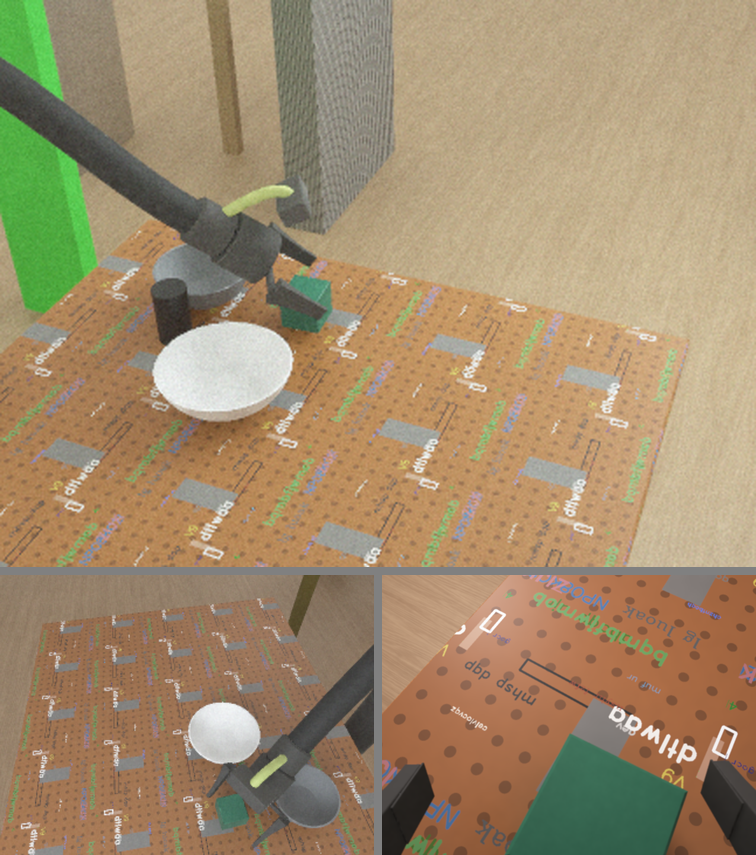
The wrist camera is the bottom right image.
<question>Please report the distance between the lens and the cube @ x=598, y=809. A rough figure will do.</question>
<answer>4 inches.</answer>
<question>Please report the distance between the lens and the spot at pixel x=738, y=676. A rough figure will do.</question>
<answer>7 inches.</answer>
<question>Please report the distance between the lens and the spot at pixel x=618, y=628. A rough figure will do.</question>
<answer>7 inches.</answer>
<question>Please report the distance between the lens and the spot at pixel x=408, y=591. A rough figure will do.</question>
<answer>47 inches.</answer>
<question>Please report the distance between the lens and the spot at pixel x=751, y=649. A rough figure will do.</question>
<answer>7 inches.</answer>
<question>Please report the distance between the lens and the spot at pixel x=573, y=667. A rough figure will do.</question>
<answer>7 inches.</answer>
